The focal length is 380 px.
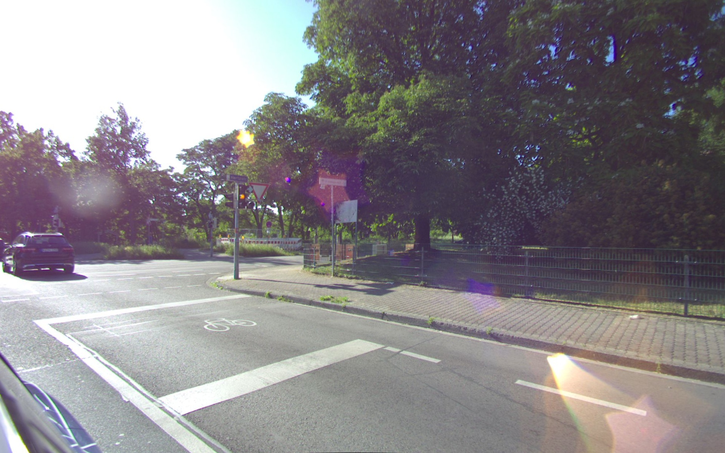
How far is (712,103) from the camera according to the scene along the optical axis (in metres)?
11.2

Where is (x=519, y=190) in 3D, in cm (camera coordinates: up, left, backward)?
(101, -490, -1132)

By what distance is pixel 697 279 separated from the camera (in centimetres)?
741

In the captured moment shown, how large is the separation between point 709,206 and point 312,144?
1082 cm

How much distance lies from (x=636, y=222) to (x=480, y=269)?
3574 mm

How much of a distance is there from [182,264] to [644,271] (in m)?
17.8

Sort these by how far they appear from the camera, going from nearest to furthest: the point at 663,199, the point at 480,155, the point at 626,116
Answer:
the point at 663,199 → the point at 626,116 → the point at 480,155

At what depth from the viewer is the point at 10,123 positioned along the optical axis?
42773 millimetres

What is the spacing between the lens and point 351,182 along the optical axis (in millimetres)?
14158

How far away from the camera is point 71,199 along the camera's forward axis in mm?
41747

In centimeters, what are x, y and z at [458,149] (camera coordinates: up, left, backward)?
(252, -351, -1295)

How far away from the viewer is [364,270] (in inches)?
430

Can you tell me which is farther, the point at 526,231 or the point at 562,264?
the point at 526,231

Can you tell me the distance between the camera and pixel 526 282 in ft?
27.5

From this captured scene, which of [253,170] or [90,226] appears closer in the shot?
[253,170]

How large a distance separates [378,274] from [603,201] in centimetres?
608

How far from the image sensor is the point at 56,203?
33.7 m

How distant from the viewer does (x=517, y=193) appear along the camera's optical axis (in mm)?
11449

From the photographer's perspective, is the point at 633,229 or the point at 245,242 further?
the point at 245,242

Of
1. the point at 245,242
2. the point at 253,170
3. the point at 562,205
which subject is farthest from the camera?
the point at 245,242

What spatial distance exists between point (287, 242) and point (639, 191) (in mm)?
32913

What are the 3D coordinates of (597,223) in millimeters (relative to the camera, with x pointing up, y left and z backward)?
(39, -5956, -9318)

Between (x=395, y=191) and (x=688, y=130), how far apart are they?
348 inches
